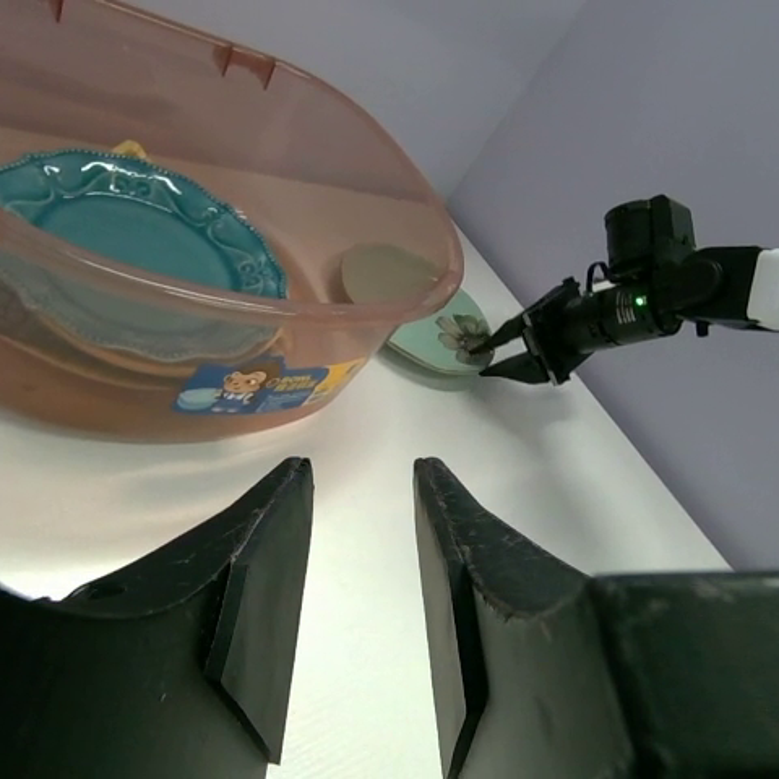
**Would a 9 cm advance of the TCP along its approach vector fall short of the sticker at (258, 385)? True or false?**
True.

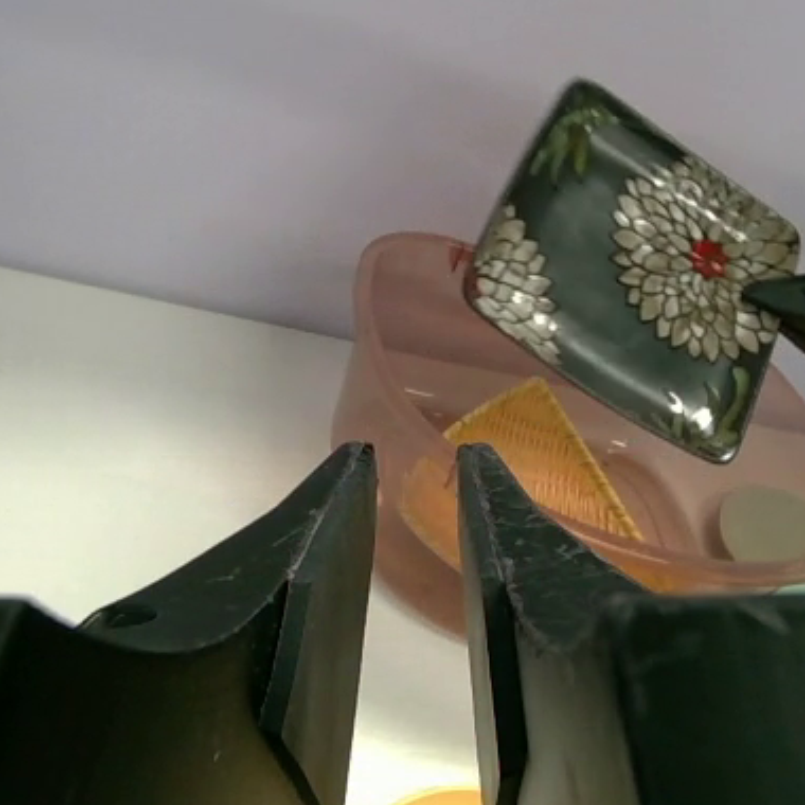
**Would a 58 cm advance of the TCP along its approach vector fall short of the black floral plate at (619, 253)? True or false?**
False.

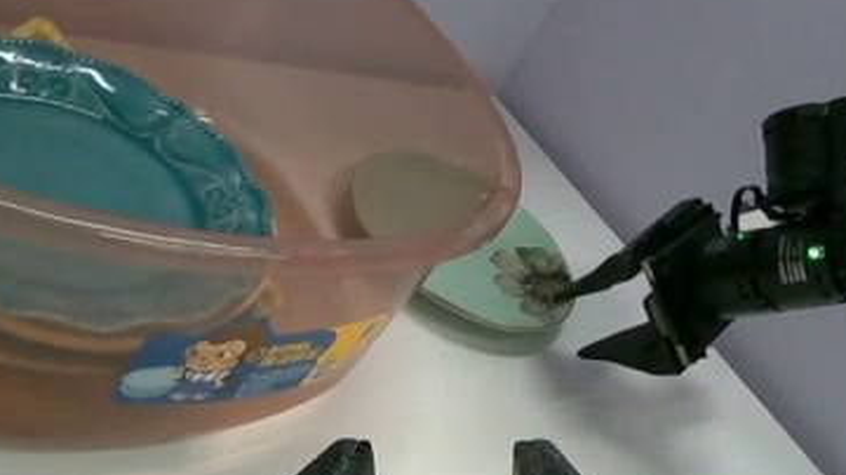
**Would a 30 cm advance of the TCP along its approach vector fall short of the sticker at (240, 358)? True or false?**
False.

